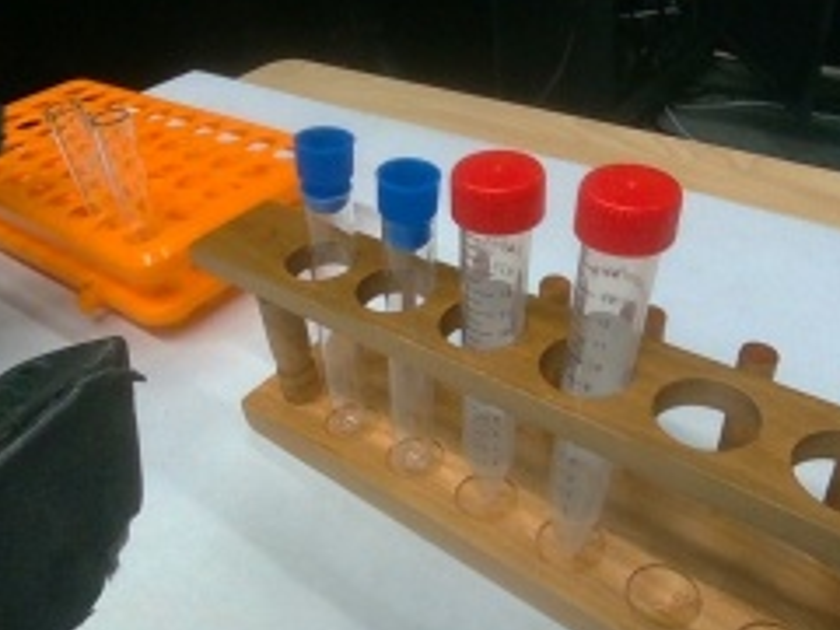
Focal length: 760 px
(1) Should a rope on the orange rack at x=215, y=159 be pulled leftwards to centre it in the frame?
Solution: no
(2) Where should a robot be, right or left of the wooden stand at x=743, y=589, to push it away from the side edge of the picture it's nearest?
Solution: right
